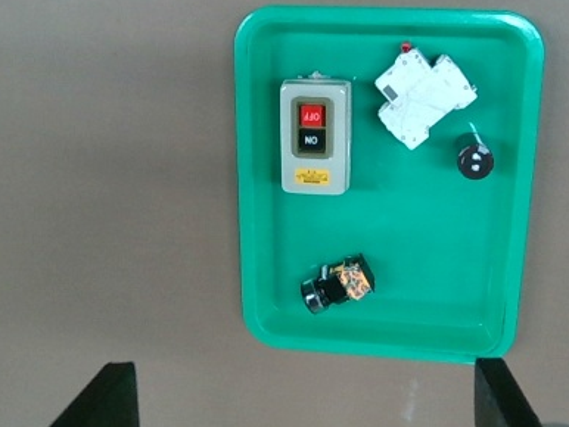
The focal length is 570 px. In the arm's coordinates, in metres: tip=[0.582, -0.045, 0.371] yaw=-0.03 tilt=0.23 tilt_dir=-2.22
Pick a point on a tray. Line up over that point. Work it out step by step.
Tray: pixel (440, 236)
Spot straight below the gripper: (385, 119)
Offset right in the image: about 0.049 m
Offset up in the image: about -0.121 m
Image right, in the arm's axes = (cos(yaw), sin(yaw)) = (cos(-0.03), sin(-0.03)) = (1.000, -0.030)
Image up, in the arm's axes = (-sin(yaw), cos(yaw)) = (0.030, 1.000)
Move = offset right * image right + offset up * image up = 0.049 * (1.000, -0.030) + (-0.121) * (0.030, 1.000) = (0.045, -0.122) m
Goal = tip + move = (0.582, -0.045) + (0.045, -0.122) = (0.627, -0.167) m
Distance to move = sqrt(0.045^2 + (-0.122)^2) = 0.130 m
Lined up to begin with (within 0.02 m)? 0.130 >= 0.02, so no
